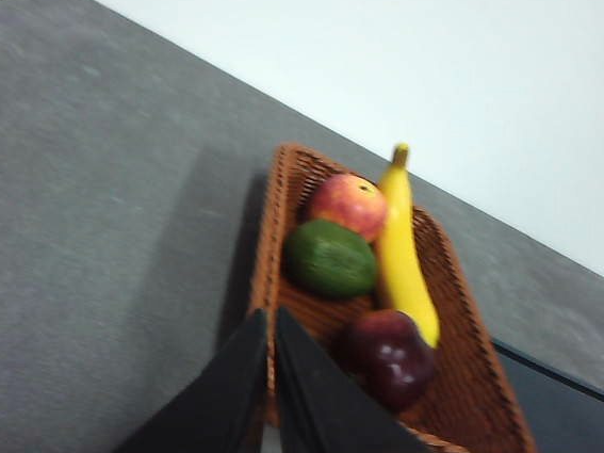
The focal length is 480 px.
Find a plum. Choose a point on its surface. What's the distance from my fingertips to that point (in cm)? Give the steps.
Where the fingertips would meet: at (275, 322), depth ≈ 12.3 cm
Plum: at (387, 356), depth ≈ 29.3 cm
Ahead = object depth - fingertip depth = 29.3 - 12.3 = 17.0 cm
Right of the fingertips ≈ 6.9 cm
Down from the fingertips ≈ 6.1 cm
Distance = sqrt(ahead^2 + right^2 + down^2) = sqrt(17.0^2 + 6.9^2 + 6.1^2) = 19.3 cm
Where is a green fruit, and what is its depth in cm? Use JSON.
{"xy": [328, 257], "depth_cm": 36.1}
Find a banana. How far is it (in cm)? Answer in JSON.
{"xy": [402, 248], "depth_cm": 43.1}
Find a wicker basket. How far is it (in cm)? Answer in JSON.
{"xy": [460, 398], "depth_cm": 34.0}
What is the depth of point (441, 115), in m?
0.745
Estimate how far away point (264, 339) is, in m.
0.104
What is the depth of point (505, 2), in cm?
65.4
